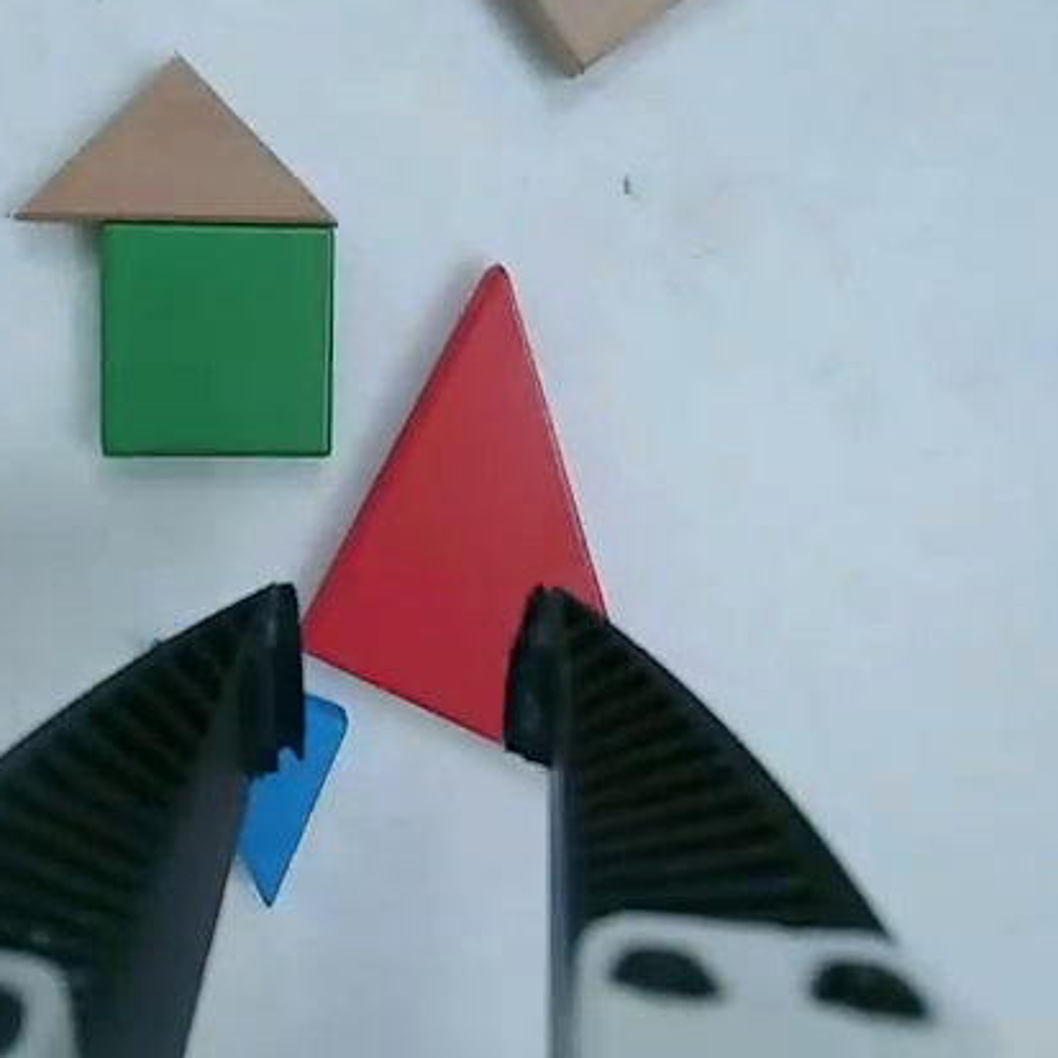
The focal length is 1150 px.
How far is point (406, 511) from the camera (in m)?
0.184
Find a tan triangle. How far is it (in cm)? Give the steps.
Location: (180, 160)
Opposite edges: (175, 57), (175, 221)
Size in pixels = 221 − 57 = 164 px
Real size ≈ 2.5 cm
Depth = focal length × real size / size in pixels = 1150 × 2.5 / 164 = 17.5 cm
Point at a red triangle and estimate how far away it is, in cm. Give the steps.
Location: (454, 523)
Opposite edges: (389, 452), (591, 558)
Size in pixels = √((591 − 389)² + (558 − 452)²) = 228 px
Real size ≈ 3.8 cm
Depth = focal length × real size / size in pixels = 1150 × 3.8 / 228 = 19.2 cm
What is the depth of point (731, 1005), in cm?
7.2
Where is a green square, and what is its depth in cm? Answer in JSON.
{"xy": [216, 336], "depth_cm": 17.7}
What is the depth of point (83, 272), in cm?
18.1
